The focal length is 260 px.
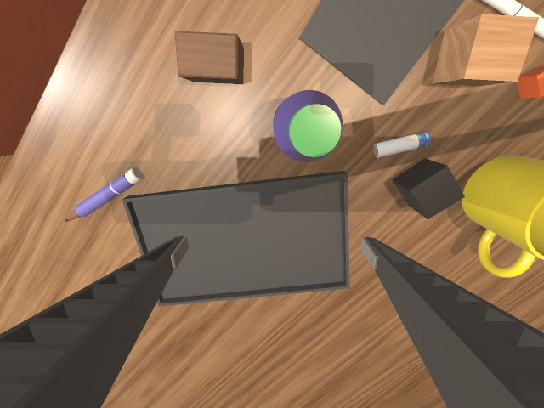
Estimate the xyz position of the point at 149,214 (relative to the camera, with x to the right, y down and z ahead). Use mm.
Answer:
(-137, 12, 286)

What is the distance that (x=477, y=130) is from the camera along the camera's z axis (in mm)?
256

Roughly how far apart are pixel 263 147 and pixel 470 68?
0.181m

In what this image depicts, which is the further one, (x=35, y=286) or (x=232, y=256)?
(x=35, y=286)

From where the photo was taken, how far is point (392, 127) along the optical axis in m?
0.256

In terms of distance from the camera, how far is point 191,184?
0.907ft

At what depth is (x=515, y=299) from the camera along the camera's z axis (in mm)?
327

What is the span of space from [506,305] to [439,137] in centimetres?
24.9

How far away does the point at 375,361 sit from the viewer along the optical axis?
366 mm

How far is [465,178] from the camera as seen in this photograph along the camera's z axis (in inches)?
10.76

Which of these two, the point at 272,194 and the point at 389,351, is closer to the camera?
the point at 272,194

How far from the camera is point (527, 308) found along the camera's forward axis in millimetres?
332

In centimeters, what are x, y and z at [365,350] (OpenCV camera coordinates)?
(13.1, 20.5, 35.9)

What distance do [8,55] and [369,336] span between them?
845 mm

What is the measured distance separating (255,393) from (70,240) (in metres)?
0.337

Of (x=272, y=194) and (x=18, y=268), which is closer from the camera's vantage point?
(x=272, y=194)

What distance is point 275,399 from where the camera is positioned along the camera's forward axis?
0.395 m
